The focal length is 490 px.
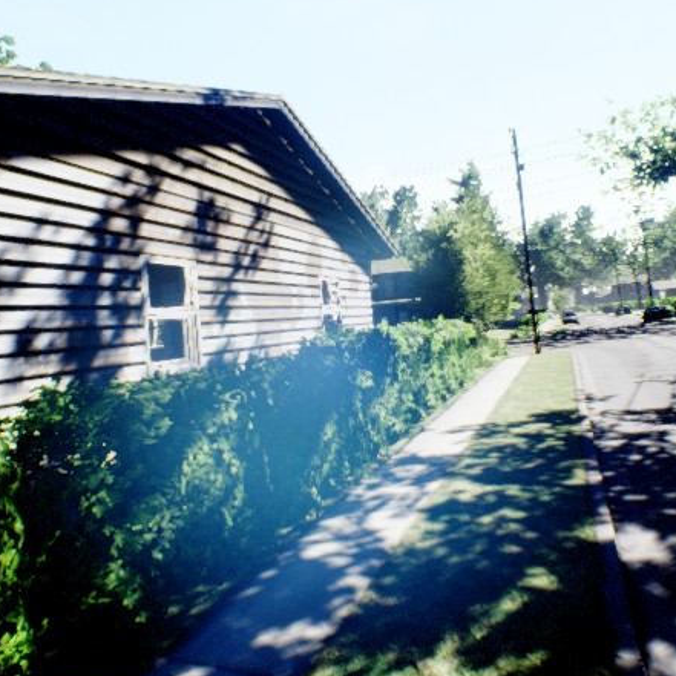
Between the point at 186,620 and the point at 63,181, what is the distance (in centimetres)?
460

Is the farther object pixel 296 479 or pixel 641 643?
pixel 296 479

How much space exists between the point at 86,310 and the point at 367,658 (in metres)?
4.49

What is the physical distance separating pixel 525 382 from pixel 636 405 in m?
4.55

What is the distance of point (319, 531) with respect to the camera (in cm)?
590

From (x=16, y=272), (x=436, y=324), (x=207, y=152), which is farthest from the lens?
(x=436, y=324)

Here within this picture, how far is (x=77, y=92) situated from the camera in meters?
5.07

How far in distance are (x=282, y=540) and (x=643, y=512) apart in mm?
4133

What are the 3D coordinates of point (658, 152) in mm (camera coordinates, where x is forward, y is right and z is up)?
(44947, 31199, 18102)

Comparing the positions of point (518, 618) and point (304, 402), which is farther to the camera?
point (304, 402)

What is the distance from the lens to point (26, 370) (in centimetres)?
508

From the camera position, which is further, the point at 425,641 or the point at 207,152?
the point at 207,152

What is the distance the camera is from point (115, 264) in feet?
19.9

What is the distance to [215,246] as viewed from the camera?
7781 mm

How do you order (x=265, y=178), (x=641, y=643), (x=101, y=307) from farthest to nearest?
(x=265, y=178), (x=101, y=307), (x=641, y=643)

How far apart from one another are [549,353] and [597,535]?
2149 centimetres

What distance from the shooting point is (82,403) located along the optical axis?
13.1 feet

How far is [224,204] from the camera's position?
8043 mm

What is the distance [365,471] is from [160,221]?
4.86m

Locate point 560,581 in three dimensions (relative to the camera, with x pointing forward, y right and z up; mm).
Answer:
(4280, 1900, -2054)

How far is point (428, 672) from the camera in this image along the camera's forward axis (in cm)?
342

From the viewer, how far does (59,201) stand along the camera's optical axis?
5.43 meters

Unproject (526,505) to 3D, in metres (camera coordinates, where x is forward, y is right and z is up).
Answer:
(5.96, 2.27, -1.98)
